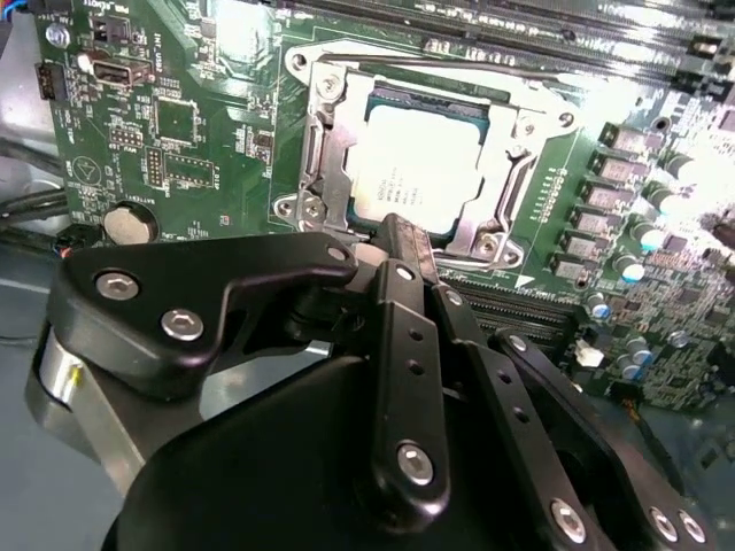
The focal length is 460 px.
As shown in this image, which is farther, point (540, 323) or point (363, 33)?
point (540, 323)

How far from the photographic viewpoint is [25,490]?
0.460 feet

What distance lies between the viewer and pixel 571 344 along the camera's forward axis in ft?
0.63

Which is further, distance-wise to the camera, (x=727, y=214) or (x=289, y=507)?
(x=727, y=214)

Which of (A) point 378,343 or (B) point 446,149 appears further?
(B) point 446,149

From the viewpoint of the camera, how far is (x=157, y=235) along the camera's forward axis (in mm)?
202

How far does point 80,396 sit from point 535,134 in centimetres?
15.2

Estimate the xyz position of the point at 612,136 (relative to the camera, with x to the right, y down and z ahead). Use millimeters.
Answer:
(86, -47, 156)

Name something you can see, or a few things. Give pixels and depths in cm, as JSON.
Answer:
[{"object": "cpu", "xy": [414, 172], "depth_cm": 16.6}, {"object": "metal-framed socket", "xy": [311, 172], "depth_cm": 17.2}, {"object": "green motherboard", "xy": [184, 126], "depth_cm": 17.6}]

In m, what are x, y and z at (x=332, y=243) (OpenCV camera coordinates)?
(-0.009, -0.007, 0.119)

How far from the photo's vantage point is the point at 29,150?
20.5 centimetres

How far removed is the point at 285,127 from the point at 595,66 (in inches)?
4.29

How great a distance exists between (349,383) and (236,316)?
1.17 inches

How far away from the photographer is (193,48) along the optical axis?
161 mm

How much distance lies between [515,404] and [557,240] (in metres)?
0.11

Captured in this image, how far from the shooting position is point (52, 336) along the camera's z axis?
0.243ft

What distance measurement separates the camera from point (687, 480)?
0.601 ft

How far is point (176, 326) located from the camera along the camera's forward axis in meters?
0.07
